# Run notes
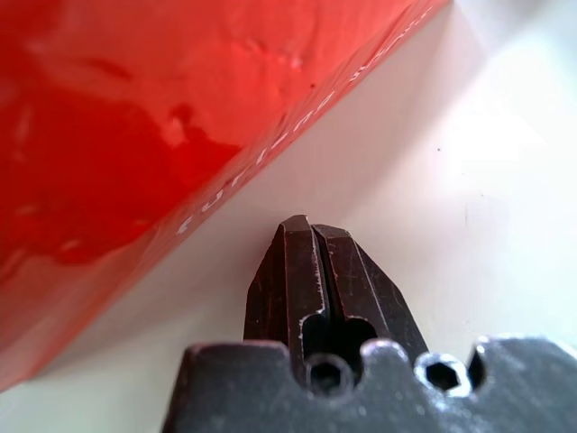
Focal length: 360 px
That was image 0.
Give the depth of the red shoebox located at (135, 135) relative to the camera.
6.2 cm
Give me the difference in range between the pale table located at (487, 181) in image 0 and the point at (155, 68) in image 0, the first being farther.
5.0 cm
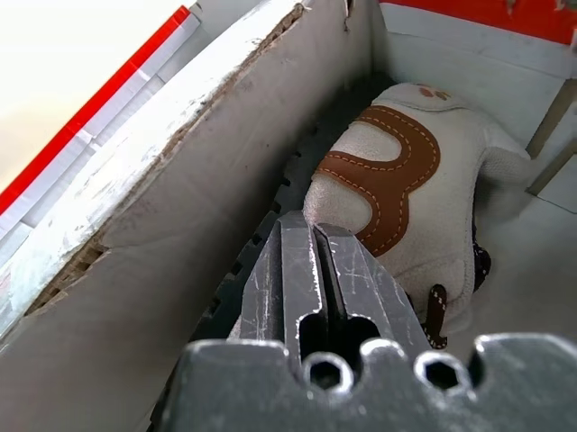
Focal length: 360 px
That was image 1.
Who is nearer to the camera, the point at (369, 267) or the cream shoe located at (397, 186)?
the point at (369, 267)
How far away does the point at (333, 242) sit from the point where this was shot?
8.6 cm
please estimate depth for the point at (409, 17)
12.0 cm
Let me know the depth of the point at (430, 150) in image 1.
11.6 cm
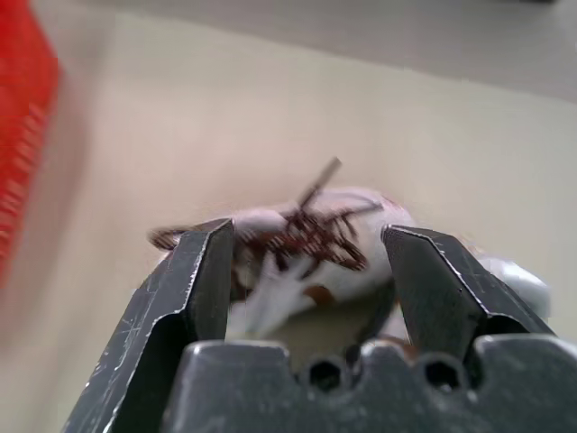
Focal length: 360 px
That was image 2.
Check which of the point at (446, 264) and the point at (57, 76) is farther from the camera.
the point at (57, 76)
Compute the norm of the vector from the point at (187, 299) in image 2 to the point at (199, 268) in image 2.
0.8 cm
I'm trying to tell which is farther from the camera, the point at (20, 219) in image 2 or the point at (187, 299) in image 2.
the point at (20, 219) in image 2
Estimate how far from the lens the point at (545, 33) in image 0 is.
12.2 cm
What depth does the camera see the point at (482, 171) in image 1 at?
13.1 cm
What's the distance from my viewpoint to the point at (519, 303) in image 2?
6.5 cm
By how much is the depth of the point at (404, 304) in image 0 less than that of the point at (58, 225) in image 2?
12.6 cm
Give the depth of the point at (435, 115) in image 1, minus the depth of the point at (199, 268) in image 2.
5.2 cm
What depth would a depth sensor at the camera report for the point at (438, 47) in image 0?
11.8 cm
